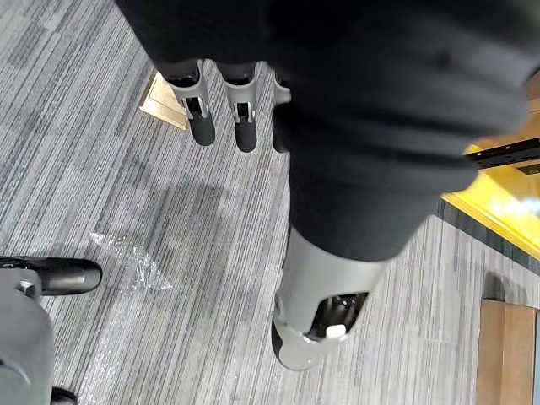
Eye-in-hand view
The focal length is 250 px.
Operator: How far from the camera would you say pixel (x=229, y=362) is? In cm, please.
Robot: The depth of pixel (x=229, y=362) is 63.3 cm.
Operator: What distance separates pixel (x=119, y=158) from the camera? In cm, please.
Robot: The depth at pixel (x=119, y=158) is 57.5 cm.
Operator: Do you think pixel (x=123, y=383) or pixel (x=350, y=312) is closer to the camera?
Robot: The nearer to the camera, of pixel (x=123, y=383) and pixel (x=350, y=312), is pixel (x=350, y=312).
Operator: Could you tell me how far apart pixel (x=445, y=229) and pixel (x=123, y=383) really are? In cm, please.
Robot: The direct distance between pixel (x=445, y=229) and pixel (x=123, y=383) works out to 116.4 cm.
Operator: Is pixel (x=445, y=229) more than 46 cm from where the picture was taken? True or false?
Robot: True.
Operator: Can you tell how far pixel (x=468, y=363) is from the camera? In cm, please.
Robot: Relative to the camera, pixel (x=468, y=363) sits at a depth of 102.8 cm.
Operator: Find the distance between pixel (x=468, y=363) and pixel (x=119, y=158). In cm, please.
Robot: Between pixel (x=468, y=363) and pixel (x=119, y=158), the distance is 142.2 cm.
